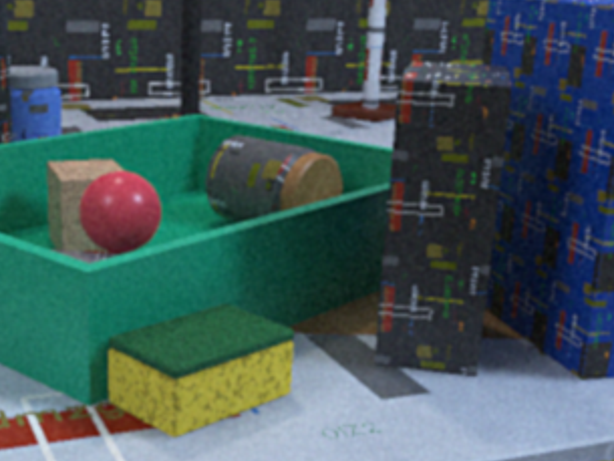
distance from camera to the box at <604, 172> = 0.573 m
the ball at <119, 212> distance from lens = 0.666 m
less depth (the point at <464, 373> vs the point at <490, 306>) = The point at <464, 373>
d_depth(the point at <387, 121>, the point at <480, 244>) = 0.876 m
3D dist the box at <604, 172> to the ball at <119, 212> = 0.300 m
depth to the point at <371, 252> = 0.713 m
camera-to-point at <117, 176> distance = 0.679 m
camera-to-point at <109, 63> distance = 1.528 m
